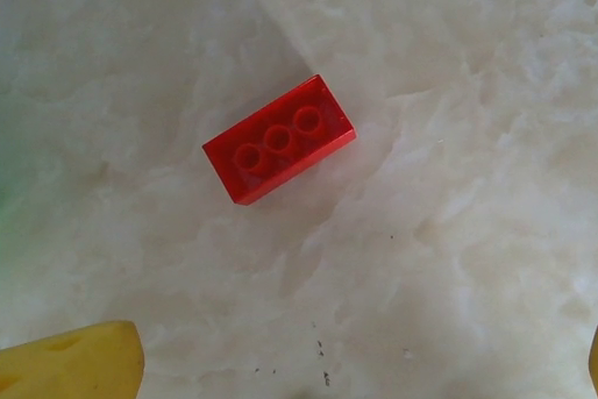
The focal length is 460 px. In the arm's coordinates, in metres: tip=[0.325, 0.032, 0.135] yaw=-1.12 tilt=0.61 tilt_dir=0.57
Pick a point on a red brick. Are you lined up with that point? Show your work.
Red brick: at (279, 139)
Spot straight below the gripper: (387, 286)
Error right in the image ≈ -0.048 m
Error up in the image ≈ 0.069 m
Image right, in the arm's axes = (cos(yaw), sin(yaw)) = (cos(-1.12), sin(-1.12)) = (0.436, -0.900)
Image up, in the arm's axes = (-sin(yaw), cos(yaw)) = (0.900, 0.436)
Move = error right × image right + error up × image up = -0.048 × (0.436, -0.900) + 0.069 × (0.900, 0.436) = (0.041, 0.073) m
New position = tip + move = (0.325, 0.032) + (0.041, 0.073) = (0.366, 0.105) m
Distance to move = √(0.041² + 0.073²) = 0.084 m
Lined up (within 0.02 m)? 0.084 ≥ 0.02, so no
